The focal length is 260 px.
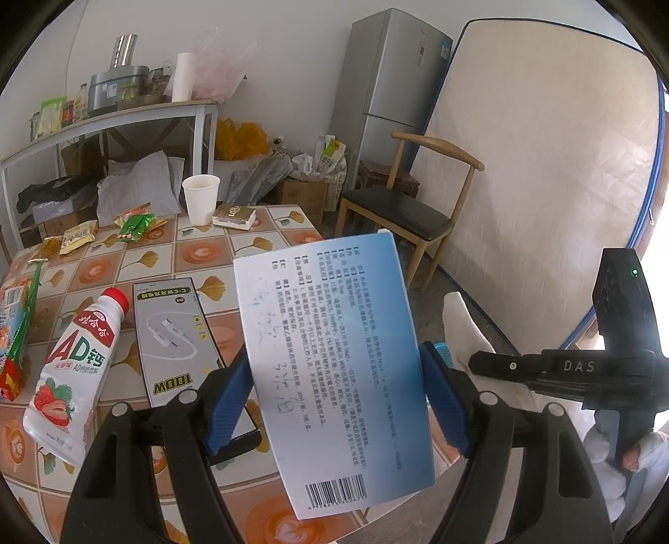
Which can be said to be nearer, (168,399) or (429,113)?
(168,399)

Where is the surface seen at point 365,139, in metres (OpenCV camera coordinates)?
(0.205, -0.936, 1.500)

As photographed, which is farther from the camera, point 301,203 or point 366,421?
point 301,203

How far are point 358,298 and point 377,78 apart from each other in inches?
68.29

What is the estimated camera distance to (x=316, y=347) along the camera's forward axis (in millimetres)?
100

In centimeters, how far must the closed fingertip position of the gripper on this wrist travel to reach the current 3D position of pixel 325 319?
3.4

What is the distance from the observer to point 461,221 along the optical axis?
1.28m

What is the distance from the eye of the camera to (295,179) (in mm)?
1392

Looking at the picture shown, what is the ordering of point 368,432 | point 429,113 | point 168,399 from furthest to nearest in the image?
point 429,113, point 168,399, point 368,432

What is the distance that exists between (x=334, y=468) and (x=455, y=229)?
145.4 cm

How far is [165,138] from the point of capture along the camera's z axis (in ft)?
4.07

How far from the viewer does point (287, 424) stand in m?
0.09

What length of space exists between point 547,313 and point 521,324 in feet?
0.52

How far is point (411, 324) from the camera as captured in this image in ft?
0.34

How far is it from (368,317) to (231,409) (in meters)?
0.07

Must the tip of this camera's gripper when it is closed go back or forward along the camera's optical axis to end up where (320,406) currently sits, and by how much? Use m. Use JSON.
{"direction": "back", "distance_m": 0.035}

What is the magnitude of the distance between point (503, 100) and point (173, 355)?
1.64m

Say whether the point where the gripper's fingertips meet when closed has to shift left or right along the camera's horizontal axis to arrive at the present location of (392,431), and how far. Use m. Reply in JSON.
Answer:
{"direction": "right", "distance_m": 0.025}

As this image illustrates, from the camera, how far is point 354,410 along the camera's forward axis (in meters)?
0.10

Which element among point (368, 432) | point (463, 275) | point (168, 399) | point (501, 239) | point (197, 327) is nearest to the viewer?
point (368, 432)

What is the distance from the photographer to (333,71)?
5.173 ft

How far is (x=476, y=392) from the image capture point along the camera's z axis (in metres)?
0.07

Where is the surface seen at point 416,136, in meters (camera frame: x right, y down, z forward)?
(0.359, -0.633, 0.955)

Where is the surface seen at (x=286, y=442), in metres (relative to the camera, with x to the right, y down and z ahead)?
(-0.020, 0.067, 0.091)

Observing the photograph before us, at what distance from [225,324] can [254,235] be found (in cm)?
21.9

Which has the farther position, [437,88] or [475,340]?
[437,88]

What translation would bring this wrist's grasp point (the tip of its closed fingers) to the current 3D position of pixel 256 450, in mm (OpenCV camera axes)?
(-62, 100, 36)
